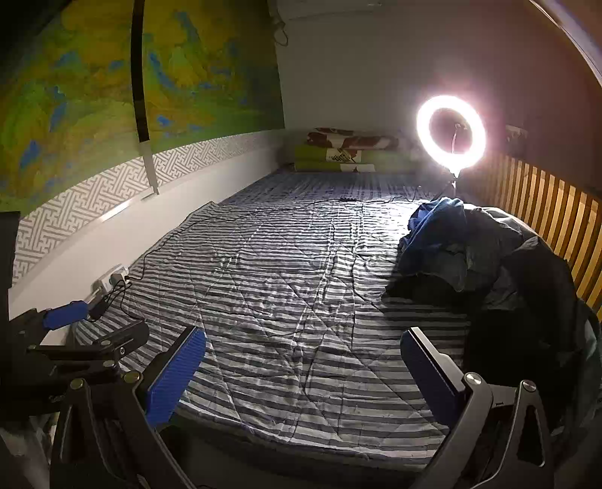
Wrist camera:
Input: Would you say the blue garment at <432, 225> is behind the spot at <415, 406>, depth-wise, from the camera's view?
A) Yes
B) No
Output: A
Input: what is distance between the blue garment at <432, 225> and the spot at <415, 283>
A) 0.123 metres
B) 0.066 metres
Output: A
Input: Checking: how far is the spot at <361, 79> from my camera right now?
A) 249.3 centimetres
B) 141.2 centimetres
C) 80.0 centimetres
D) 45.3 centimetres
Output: B
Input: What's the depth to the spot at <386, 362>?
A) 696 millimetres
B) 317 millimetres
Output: B
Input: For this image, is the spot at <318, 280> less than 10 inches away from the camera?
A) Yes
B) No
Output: B
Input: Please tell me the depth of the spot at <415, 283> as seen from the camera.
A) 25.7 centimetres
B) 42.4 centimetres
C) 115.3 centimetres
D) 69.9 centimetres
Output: B
